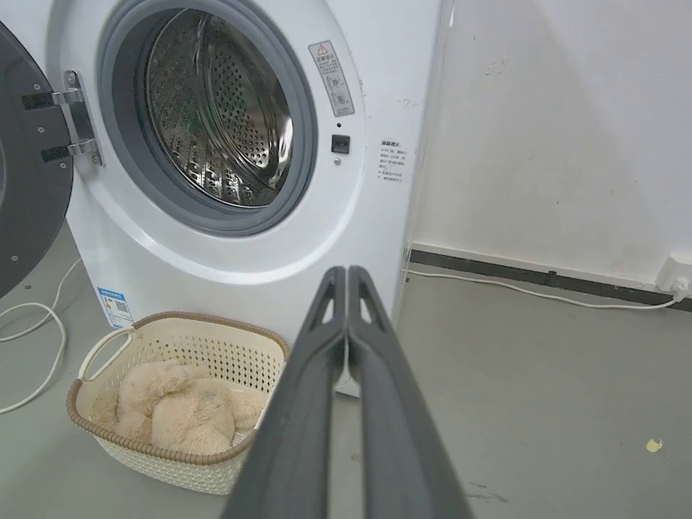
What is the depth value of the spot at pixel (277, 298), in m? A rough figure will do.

0.58 m

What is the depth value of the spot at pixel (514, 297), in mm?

988 mm

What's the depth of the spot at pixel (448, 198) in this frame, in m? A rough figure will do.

0.97 m

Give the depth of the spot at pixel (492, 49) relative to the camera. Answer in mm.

769 mm

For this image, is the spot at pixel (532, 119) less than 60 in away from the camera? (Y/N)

Y

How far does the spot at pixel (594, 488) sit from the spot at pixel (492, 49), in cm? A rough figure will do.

86 cm

